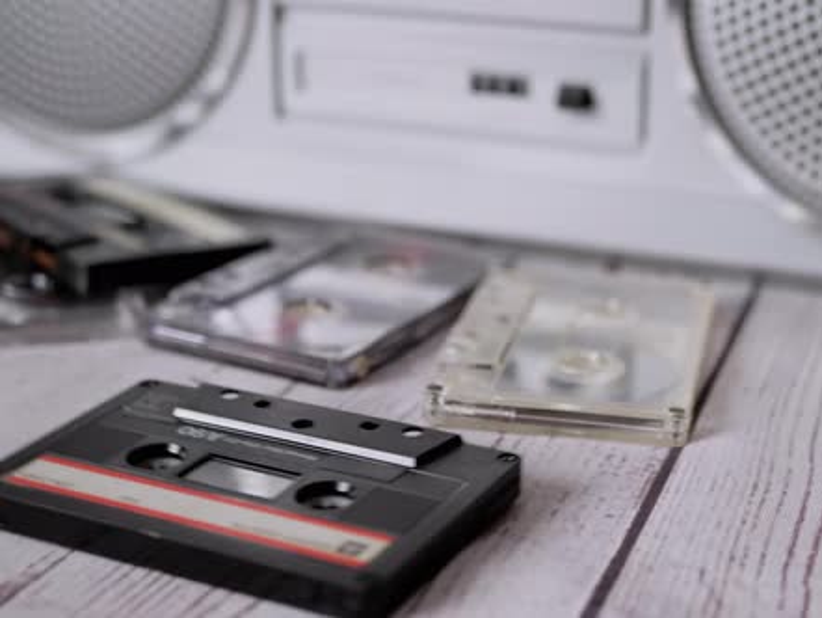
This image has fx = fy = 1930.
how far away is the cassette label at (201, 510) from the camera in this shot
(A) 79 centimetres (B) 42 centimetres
B
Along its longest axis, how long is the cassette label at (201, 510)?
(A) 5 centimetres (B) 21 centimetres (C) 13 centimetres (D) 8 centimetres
D
